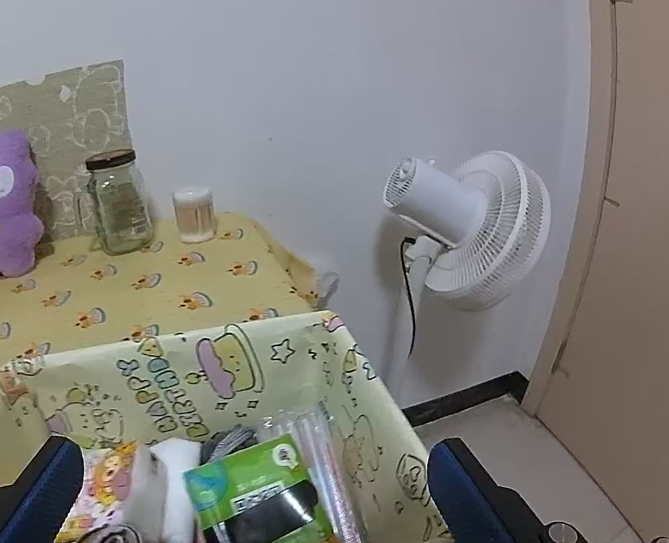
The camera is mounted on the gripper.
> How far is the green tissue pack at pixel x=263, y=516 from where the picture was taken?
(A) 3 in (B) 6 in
B
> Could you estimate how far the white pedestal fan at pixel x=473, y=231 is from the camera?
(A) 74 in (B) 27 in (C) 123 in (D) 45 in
B
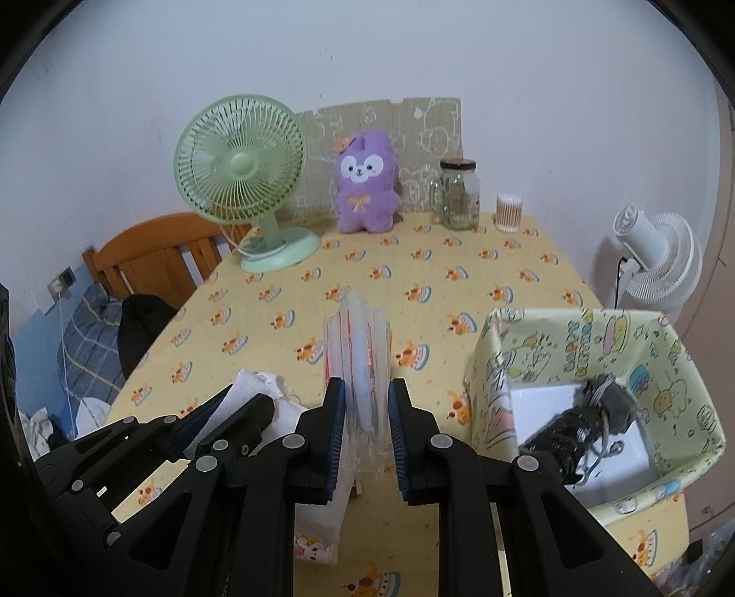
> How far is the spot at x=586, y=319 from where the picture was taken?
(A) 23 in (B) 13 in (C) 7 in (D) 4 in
C
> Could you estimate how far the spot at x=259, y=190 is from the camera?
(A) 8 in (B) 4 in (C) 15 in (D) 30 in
C
